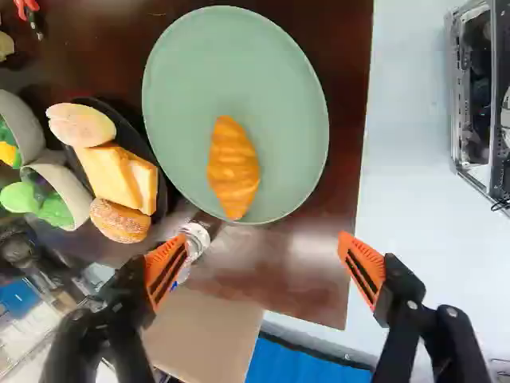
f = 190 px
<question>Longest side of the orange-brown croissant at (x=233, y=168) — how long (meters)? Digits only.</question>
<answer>0.138</answer>
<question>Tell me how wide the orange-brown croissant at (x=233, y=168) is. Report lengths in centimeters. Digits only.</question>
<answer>6.6</answer>
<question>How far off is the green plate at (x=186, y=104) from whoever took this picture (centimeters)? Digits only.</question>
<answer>24.5</answer>
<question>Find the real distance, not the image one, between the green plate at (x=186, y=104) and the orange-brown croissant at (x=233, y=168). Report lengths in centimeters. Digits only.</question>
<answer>10.8</answer>
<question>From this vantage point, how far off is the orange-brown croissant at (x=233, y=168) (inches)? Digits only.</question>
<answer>9.0</answer>
